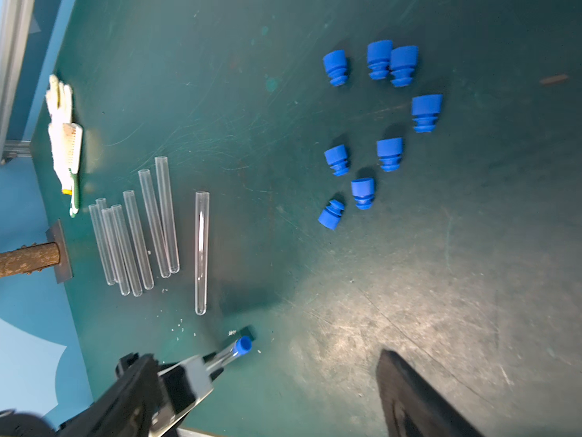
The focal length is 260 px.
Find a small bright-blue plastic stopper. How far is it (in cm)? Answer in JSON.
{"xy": [362, 186], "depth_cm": 19.4}
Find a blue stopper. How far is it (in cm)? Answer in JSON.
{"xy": [404, 56], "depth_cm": 16.9}
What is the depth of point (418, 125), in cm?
17.3
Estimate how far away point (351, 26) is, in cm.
19.7
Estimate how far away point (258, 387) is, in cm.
30.2
